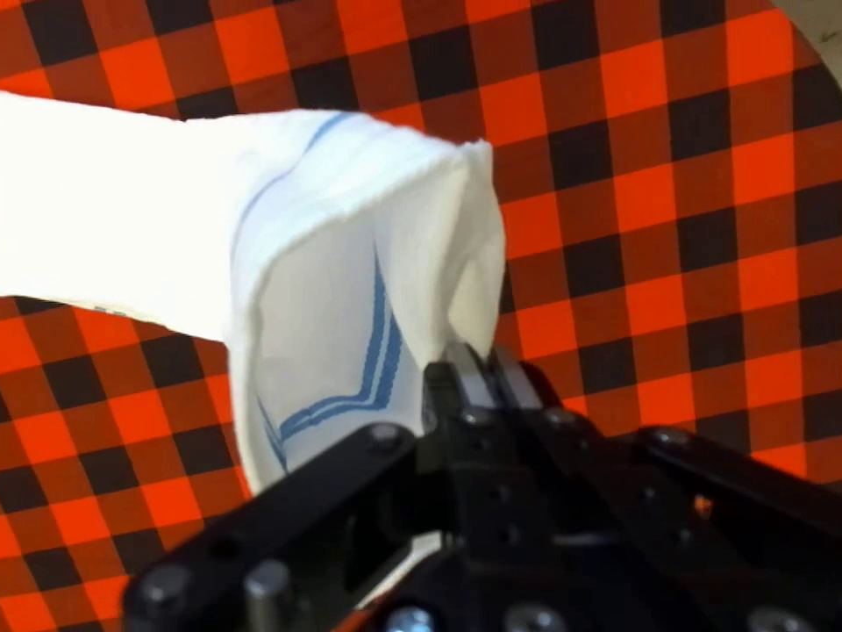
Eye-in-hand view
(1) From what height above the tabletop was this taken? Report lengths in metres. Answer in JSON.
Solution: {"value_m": 0.453}
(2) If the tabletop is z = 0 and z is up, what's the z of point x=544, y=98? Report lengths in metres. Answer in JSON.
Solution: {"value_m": 0.000}
